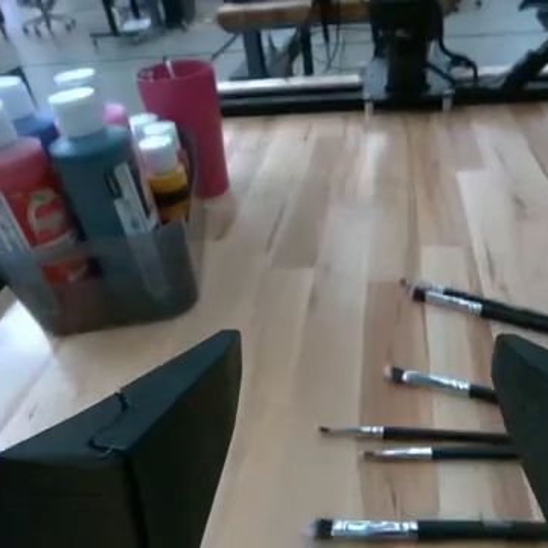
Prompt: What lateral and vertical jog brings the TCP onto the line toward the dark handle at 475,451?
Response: 2.8 in to the right; 4.9 in down

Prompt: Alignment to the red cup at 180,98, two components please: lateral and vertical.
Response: 5.8 in to the left; 2.3 in up

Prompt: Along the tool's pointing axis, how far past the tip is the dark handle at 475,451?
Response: 4.8 in

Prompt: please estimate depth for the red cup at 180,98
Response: 18.2 in

